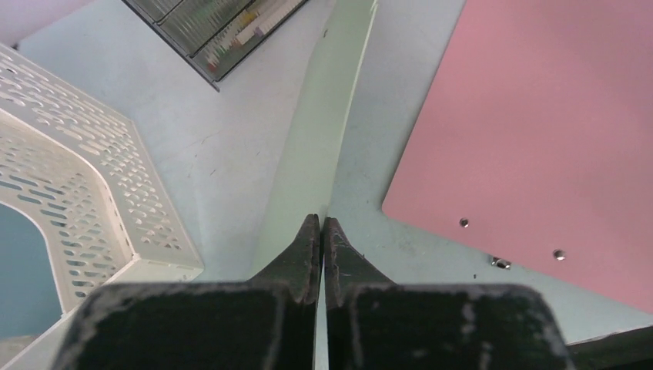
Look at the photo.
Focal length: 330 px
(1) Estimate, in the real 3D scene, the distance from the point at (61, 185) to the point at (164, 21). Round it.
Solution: Somewhere around 22 cm.
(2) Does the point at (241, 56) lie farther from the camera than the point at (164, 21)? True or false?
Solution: true
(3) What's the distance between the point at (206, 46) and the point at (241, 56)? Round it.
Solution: Roughly 5 cm.
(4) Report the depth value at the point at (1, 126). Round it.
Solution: 36 cm, roughly.
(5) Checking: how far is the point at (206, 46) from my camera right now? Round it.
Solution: Roughly 39 cm.
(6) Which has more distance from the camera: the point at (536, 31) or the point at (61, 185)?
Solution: It would be the point at (61, 185).
